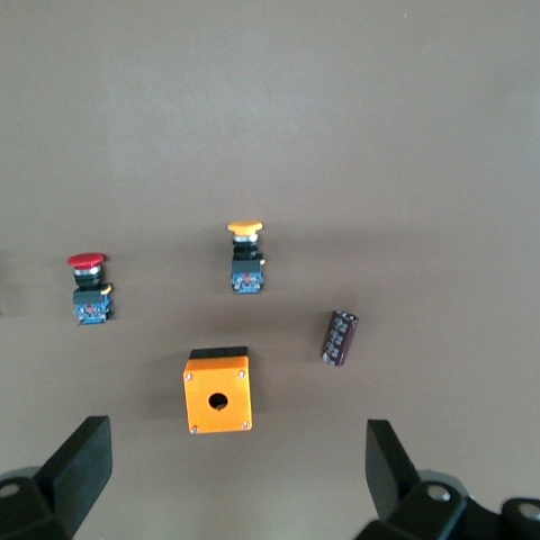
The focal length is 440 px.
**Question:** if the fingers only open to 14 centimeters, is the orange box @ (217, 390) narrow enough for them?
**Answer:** Yep.

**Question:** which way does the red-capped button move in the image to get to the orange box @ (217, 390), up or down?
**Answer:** Down.

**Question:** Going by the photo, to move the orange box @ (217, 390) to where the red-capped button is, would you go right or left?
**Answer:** Left.

